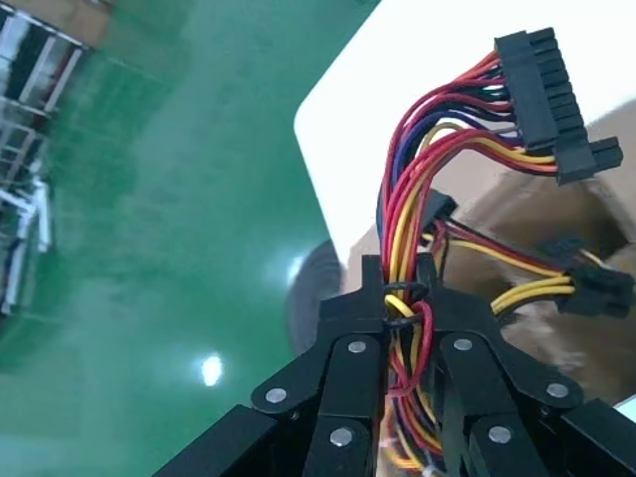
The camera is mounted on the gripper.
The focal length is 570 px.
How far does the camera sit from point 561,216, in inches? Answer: Roughly 17.1 in
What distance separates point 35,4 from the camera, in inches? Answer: Roughly 191.4 in
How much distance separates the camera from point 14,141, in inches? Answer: Roughly 224.1 in
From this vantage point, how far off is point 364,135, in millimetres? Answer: Roughly 1070 mm
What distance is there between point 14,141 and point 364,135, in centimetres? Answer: Roughly 554.9 cm
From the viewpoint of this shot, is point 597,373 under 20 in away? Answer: Yes
